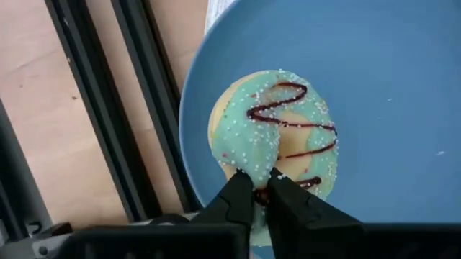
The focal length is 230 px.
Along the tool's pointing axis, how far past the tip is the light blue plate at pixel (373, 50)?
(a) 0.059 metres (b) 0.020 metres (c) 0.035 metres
a
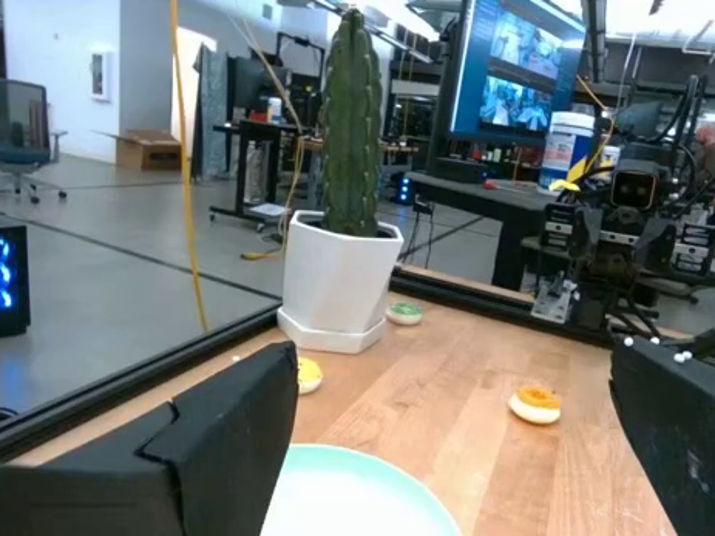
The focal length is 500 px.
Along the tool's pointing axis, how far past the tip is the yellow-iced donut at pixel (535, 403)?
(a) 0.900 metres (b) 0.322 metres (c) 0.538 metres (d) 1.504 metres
b
